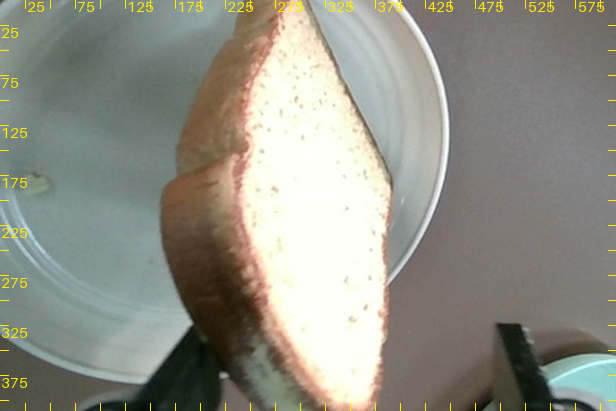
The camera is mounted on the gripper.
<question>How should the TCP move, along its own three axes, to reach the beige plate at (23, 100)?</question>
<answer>left 123 mm, then up 65 mm, then forward 53 mm</answer>
